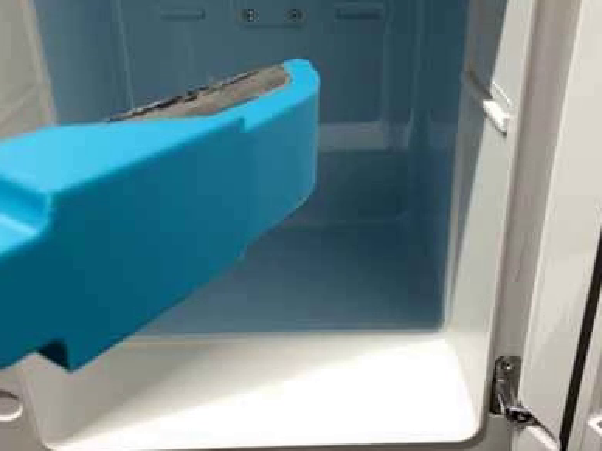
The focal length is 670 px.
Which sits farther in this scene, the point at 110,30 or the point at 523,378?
the point at 110,30

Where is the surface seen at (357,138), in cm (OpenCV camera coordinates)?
(3.7, -5.6, 43.2)

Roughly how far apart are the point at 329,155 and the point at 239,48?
9.1cm

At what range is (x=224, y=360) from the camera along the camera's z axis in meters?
0.37

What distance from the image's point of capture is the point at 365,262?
435 mm

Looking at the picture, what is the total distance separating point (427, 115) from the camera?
37.7 cm

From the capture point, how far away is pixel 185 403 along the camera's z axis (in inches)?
13.78

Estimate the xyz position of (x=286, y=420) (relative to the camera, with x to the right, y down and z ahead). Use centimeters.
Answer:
(-0.7, 9.5, 33.9)

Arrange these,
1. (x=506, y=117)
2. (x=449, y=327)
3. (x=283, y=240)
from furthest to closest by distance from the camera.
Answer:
(x=283, y=240) → (x=449, y=327) → (x=506, y=117)

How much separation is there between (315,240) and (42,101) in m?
0.19

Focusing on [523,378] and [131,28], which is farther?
[131,28]

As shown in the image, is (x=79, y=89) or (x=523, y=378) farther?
(x=79, y=89)

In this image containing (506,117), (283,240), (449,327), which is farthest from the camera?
(283,240)

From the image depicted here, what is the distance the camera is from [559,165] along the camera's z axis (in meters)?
0.24

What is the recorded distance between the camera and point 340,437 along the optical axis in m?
0.33

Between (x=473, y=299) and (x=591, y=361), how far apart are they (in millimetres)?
72

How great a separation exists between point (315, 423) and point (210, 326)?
0.303ft

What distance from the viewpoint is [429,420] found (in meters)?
0.33

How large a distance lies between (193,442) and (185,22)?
0.23 meters

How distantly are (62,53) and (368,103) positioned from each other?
0.18 meters

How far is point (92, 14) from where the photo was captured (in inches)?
14.72

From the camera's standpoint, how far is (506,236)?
10.67 inches

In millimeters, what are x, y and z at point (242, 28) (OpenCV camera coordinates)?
(-35, -117, 396)
